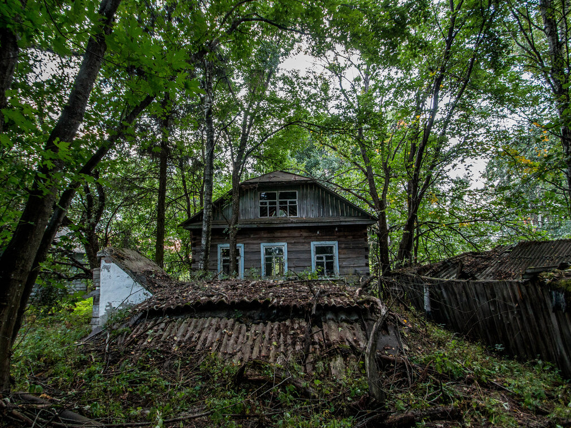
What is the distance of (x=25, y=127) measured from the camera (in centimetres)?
241

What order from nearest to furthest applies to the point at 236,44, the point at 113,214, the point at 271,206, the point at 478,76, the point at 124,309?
the point at 124,309 → the point at 236,44 → the point at 478,76 → the point at 113,214 → the point at 271,206

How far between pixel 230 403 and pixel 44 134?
3740mm

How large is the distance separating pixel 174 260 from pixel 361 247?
12094 mm

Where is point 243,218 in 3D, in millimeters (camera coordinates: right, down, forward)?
(-2165, 223, 13453)

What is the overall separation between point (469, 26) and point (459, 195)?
18.7 feet

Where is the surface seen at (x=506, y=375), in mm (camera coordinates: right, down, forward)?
(3498, 2554, 4254)

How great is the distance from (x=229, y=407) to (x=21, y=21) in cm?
449

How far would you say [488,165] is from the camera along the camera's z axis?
1885cm

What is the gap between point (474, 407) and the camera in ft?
10.2

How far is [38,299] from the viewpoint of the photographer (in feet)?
25.1

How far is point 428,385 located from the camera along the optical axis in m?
3.63

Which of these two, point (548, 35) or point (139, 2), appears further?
point (548, 35)

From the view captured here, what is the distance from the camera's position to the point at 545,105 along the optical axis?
879 cm

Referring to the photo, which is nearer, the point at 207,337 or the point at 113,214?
the point at 207,337

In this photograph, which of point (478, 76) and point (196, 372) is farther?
point (478, 76)

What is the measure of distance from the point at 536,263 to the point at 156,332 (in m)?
7.95

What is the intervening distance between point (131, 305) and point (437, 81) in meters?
10.3

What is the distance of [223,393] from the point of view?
130 inches

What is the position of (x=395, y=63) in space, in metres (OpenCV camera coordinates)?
(3.97, -5.46, 9.55)

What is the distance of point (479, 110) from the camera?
911cm

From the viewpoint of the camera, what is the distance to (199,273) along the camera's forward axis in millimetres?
9242

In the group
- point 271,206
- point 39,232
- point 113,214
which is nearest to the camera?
point 39,232
